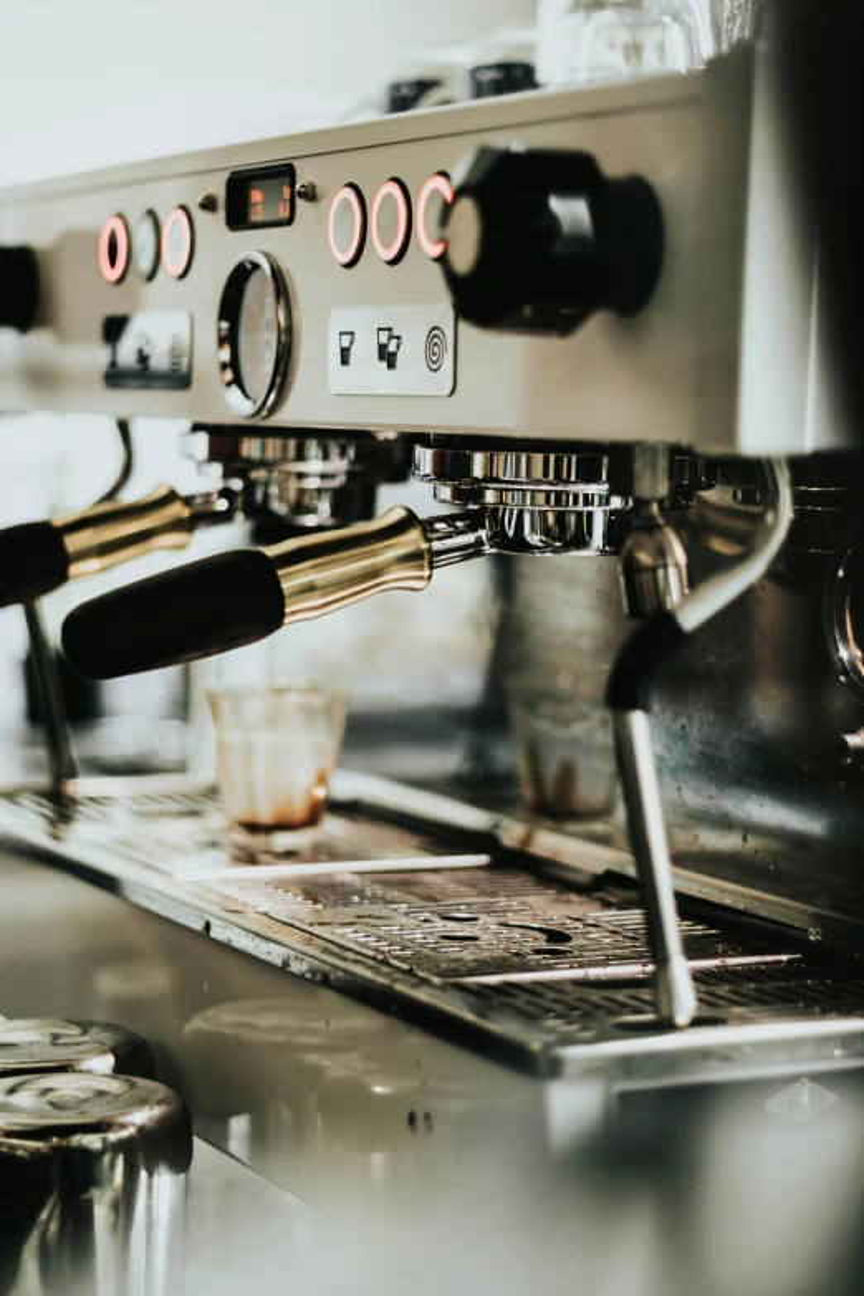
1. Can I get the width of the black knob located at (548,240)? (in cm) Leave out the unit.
6.1
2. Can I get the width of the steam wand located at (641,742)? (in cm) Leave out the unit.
1.3
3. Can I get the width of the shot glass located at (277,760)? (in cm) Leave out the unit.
6.1
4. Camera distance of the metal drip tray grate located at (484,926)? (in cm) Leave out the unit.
124.8
